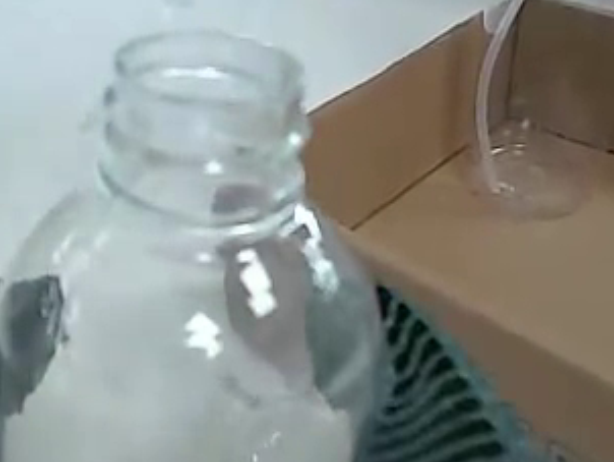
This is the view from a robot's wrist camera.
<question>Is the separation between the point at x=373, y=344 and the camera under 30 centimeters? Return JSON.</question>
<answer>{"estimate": true}</answer>
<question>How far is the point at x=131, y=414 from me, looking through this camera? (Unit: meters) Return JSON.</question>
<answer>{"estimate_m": 0.11}</answer>
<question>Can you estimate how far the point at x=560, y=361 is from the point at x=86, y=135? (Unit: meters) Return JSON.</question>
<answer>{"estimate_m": 0.24}</answer>
